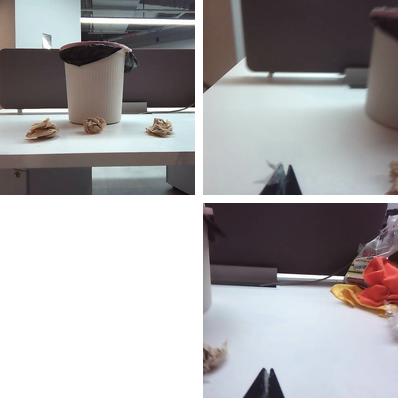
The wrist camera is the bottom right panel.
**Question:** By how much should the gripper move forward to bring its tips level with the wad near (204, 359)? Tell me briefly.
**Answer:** Looking down the gripper's axis, the fingertips are behind the wad near (204, 359) by 6.2 inches.

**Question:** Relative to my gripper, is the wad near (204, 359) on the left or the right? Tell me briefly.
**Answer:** Measured against the claw, the wad near (204, 359) lies left.

